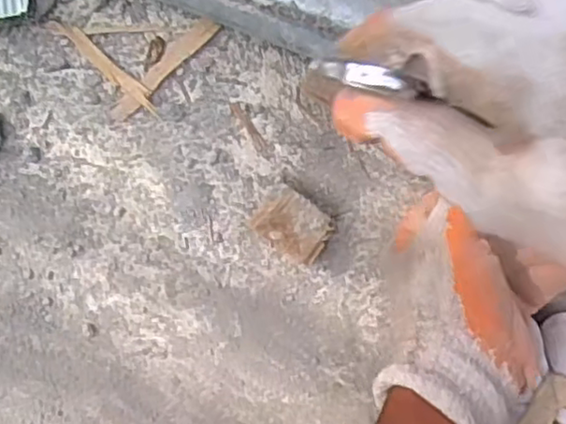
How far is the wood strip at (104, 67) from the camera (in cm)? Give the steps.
Edge pixels: (51, 21), (157, 116)
Physical size ≈ 9.4 cm
Apparent size = √((157 - 51)² + (116 - 21)²) = 142 px
Focal length ≈ 660 px
Distance from the camera = focal length × physical size / apparent size = 660 × 9.4 / 142 = 43.7 cm
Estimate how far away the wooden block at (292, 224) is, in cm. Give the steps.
Edge pixels: (263, 200), (323, 249)
Physical size ≈ 4.9 cm
Apparent size = √((323 - 263)² + (249 - 200)²) = 77 px
Distance from the camera = focal length × physical size / apparent size = 660 × 4.9 / 77 = 42.0 cm
